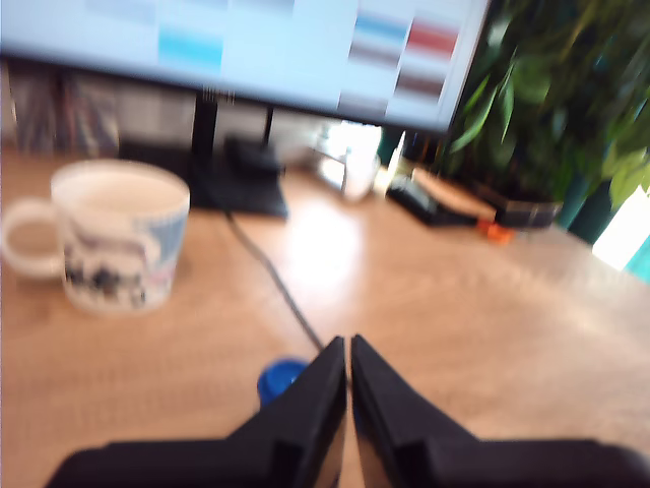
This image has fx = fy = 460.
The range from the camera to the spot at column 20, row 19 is 44.3 centimeters.
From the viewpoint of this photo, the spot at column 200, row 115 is 59.5 centimeters away.
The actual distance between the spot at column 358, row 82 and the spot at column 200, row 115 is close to 20.6 centimeters.
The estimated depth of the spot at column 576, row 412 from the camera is 38.8 centimeters.
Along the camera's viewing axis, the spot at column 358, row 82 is 58.3 centimeters out.
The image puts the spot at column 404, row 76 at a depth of 60.0 centimeters.
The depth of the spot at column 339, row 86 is 57.8 centimeters.
